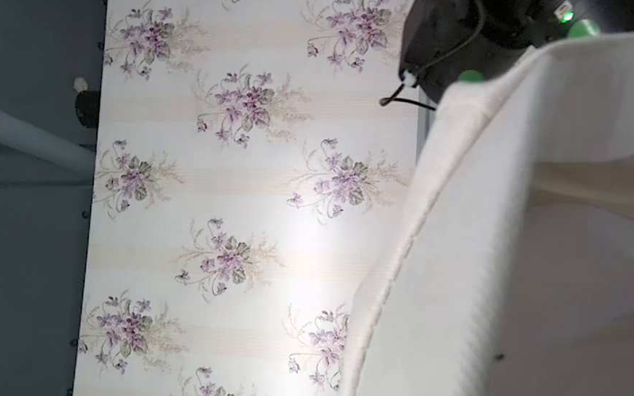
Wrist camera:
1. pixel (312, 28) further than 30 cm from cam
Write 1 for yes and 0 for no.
1
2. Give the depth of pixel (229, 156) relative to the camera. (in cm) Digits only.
80.2
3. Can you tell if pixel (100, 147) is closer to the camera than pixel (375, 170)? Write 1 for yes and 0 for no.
0
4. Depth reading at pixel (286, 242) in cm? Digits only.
74.9
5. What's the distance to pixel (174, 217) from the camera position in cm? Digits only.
80.6
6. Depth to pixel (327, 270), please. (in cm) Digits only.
72.3
